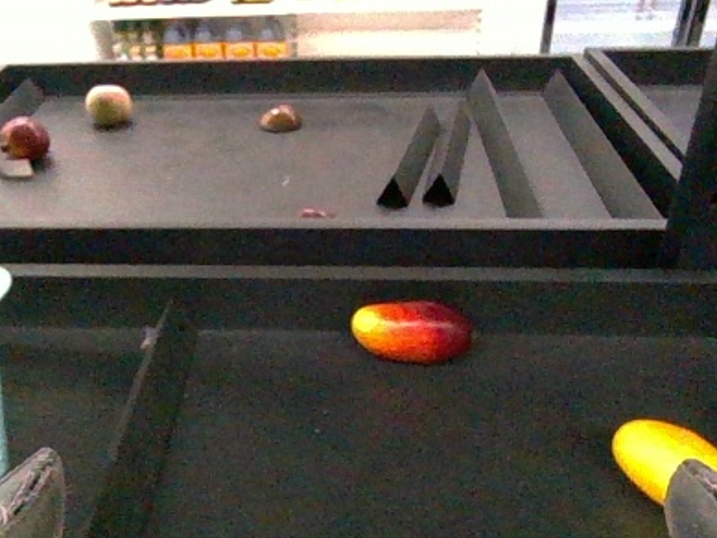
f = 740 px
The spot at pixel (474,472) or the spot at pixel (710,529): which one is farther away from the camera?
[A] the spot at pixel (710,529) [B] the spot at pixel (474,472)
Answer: B
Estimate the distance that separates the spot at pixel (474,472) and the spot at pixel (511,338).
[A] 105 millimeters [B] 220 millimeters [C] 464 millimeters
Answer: B
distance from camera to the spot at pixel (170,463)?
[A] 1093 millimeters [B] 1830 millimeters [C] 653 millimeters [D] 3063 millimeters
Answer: C
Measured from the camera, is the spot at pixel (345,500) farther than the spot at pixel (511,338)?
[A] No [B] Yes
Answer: A
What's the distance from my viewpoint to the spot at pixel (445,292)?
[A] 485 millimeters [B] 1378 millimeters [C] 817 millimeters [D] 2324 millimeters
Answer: C
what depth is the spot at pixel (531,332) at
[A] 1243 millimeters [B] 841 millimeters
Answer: B
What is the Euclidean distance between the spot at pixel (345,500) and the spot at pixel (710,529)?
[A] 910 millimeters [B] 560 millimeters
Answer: B
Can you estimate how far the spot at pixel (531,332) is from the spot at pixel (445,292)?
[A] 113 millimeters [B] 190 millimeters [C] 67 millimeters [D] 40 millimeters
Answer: A
